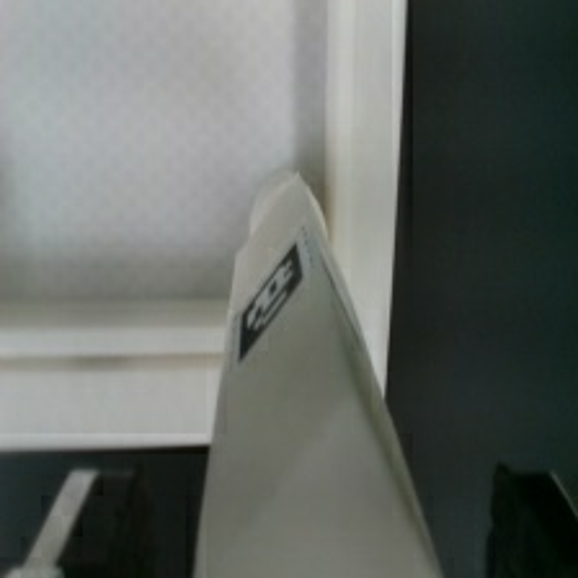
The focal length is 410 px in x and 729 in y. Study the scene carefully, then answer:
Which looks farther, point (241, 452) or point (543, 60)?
point (543, 60)

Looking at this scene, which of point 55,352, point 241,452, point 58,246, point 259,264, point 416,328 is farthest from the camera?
point 416,328

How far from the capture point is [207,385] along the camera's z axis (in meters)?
0.178

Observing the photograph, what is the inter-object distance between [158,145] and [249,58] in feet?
0.154

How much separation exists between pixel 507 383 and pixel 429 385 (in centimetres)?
4.6

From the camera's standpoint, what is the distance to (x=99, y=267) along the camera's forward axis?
191 mm

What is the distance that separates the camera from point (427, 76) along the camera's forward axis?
19.8cm

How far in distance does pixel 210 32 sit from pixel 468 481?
19.5 cm

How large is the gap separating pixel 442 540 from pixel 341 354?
7.92 inches

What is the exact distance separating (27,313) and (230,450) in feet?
0.467

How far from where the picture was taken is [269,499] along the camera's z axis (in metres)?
0.065

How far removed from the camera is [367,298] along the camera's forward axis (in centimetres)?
18.2

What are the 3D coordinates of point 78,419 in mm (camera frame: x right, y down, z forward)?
(-91, 32, 173)

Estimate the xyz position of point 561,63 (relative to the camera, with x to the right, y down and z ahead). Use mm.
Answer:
(135, -63, 205)

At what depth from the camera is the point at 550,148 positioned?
21.1 cm

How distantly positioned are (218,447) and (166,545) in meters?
0.154

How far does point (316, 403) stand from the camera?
69mm

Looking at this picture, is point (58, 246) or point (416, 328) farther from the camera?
point (416, 328)

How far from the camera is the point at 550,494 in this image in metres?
0.077

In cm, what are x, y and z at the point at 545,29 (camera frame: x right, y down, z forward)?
(12.5, -7.1, 20.2)

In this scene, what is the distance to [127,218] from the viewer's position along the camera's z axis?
0.189m

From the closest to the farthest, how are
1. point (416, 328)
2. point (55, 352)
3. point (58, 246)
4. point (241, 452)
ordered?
point (241, 452) → point (55, 352) → point (58, 246) → point (416, 328)
